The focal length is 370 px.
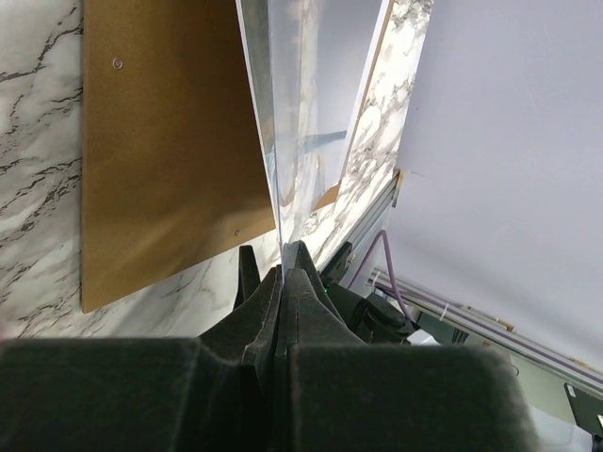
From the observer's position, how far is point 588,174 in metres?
0.524

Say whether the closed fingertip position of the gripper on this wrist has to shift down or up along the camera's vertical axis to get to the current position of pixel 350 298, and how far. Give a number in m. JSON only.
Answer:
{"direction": "down", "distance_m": 0.075}

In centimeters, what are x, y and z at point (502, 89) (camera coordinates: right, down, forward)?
(28.0, -19.8, 51.5)

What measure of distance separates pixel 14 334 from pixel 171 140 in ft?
0.363

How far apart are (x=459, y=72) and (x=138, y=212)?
51.2 cm

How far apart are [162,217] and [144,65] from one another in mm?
78

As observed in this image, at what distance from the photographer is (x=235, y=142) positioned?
0.755ft

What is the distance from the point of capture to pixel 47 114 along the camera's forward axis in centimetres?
13.3

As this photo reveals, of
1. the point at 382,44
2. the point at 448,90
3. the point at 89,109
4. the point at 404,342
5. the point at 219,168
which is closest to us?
the point at 89,109

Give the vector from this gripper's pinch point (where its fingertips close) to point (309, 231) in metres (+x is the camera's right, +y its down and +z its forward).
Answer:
(0.012, -0.018, 0.267)

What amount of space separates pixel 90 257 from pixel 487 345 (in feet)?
2.671

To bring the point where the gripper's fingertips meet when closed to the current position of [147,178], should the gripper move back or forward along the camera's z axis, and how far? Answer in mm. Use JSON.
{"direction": "forward", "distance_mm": 32}

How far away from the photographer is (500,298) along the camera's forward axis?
29.34 inches

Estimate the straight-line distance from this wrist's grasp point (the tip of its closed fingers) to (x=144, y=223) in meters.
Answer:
0.091

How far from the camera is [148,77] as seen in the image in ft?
0.520

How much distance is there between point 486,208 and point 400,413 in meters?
0.687

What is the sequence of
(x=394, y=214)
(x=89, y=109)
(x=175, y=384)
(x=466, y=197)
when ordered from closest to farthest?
(x=175, y=384), (x=89, y=109), (x=466, y=197), (x=394, y=214)

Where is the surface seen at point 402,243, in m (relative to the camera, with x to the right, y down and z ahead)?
(0.212, 0.028, 0.795)

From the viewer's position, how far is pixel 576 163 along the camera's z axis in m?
0.524

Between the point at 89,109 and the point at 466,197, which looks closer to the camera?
the point at 89,109

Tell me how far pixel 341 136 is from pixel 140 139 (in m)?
0.244

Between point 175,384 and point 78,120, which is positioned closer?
point 175,384

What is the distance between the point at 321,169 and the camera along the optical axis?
0.364m

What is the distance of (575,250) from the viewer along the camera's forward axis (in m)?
0.603

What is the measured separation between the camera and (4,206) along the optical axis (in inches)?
5.25

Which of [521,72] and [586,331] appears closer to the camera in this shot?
[521,72]

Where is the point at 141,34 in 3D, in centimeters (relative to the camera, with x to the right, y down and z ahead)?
(-6.6, -8.0, 14.8)
